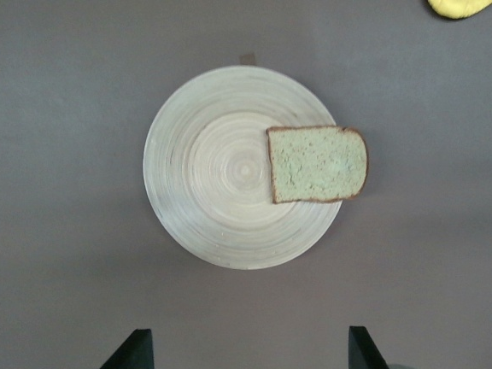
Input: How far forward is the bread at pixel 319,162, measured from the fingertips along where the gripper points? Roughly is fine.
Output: About 32 centimeters
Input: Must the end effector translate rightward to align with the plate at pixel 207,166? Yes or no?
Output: No
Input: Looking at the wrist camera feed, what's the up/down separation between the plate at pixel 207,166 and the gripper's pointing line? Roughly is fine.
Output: Up 10 centimeters
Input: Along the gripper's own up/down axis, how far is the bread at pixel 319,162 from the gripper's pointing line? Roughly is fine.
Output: Up 10 centimeters
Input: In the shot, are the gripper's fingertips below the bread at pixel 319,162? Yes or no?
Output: Yes
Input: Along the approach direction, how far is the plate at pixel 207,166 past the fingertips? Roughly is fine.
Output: About 36 centimeters
